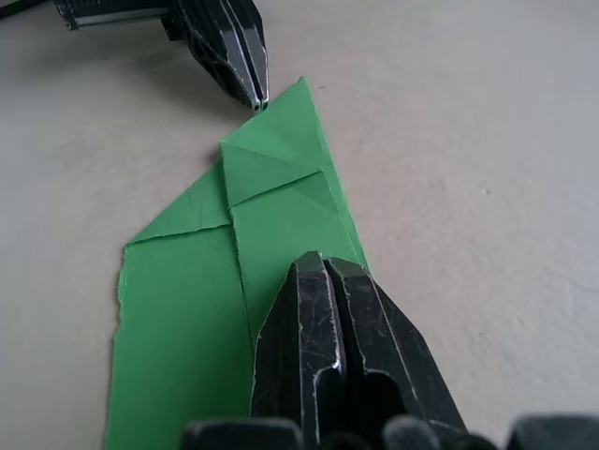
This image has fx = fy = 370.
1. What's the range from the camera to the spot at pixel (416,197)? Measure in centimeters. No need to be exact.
Around 12 cm.
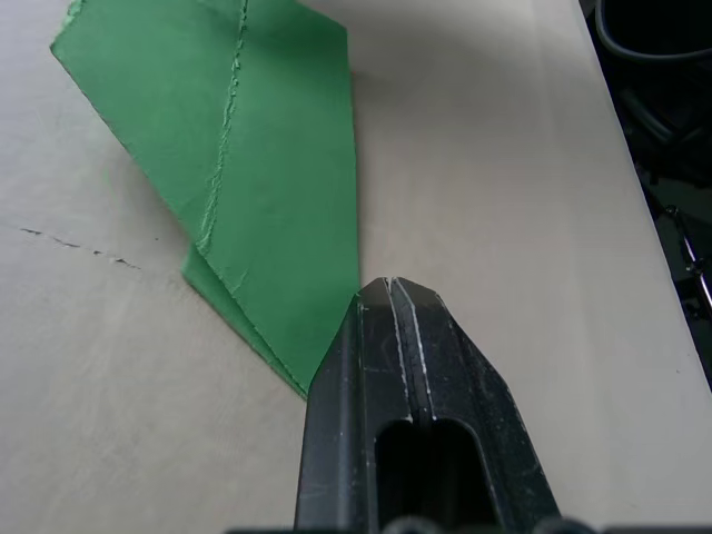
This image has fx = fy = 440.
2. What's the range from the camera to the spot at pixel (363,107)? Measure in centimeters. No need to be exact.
Around 14 cm.
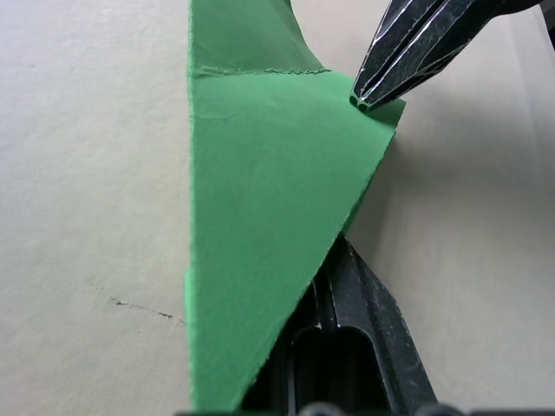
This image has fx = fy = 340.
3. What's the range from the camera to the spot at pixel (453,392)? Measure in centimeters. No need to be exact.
Around 9 cm.
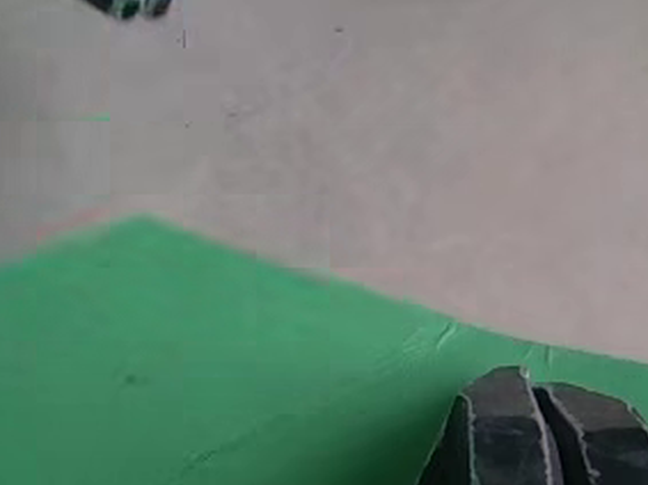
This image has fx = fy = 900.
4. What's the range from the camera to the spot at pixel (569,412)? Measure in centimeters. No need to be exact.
Around 8 cm.
